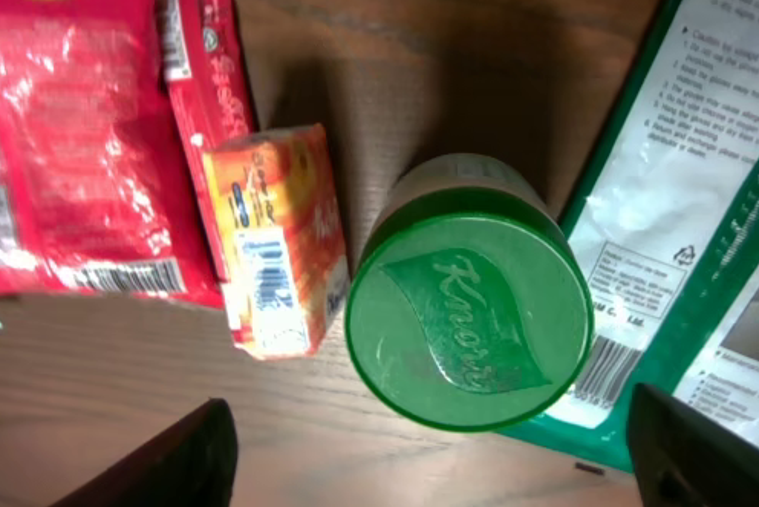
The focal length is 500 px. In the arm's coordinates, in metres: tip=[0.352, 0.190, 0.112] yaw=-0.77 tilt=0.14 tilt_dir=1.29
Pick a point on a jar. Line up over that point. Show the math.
Jar: at (470, 333)
Where the gripper would land: (425, 370)
Gap right in the picture ~ 0.011 m
Gap up in the picture ~ 0.009 m
Picture right, in the arm's axes = (cos(yaw), sin(yaw)) = (cos(-0.77), sin(-0.77)) = (0.718, -0.696)
Picture up, in the arm's axes = (-sin(yaw), cos(yaw)) = (0.696, 0.718)
Move = gap right * picture right + gap up * picture up = 0.011 * (0.718, -0.696) + 0.009 * (0.696, 0.718) = (0.014, -0.001) m
Target = tip + move = (0.352, 0.190) + (0.014, -0.001) = (0.366, 0.189) m
Distance to move = sqrt(0.014**2 + (-0.001)**2) = 0.014 m
Already lined up (within 0.02 m)? 0.014 < 0.02, so yes
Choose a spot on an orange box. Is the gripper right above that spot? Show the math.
Orange box: at (283, 241)
Where the gripper would land: (425, 370)
Gap right in the picture ~ -0.048 m
Gap up in the picture ~ 0.018 m
Picture right, in the arm's axes = (cos(yaw), sin(yaw)) = (cos(-0.77), sin(-0.77)) = (0.718, -0.696)
Picture up, in the arm's axes = (-sin(yaw), cos(yaw)) = (0.696, 0.718)
Move = gap right * picture right + gap up * picture up = -0.048 * (0.718, -0.696) + 0.018 * (0.696, 0.718) = (-0.022, 0.046) m
Target = tip + move = (0.352, 0.190) + (-0.022, 0.046) = (0.330, 0.236) m
Distance to move = sqrt((-0.022)**2 + 0.046**2) = 0.051 m
Lined up (within 0.02 m)? 0.051 >= 0.02, so no
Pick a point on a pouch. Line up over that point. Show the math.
Pouch: at (730, 241)
Where the gripper would land: (425, 370)
Gap right in the picture ~ 0.111 m
Gap up in the picture ~ 0.010 m
Picture right, in the arm's axes = (cos(yaw), sin(yaw)) = (cos(-0.77), sin(-0.77)) = (0.718, -0.696)
Picture up, in the arm's axes = (-sin(yaw), cos(yaw)) = (0.696, 0.718)
Move = gap right * picture right + gap up * picture up = 0.111 * (0.718, -0.696) + 0.010 * (0.696, 0.718) = (0.087, -0.070) m
Target = tip + move = (0.352, 0.190) + (0.087, -0.070) = (0.439, 0.120) m
Distance to move = sqrt(0.087**2 + (-0.070)**2) = 0.112 m
Already lined up (within 0.02 m)? 0.112 >= 0.02, so no
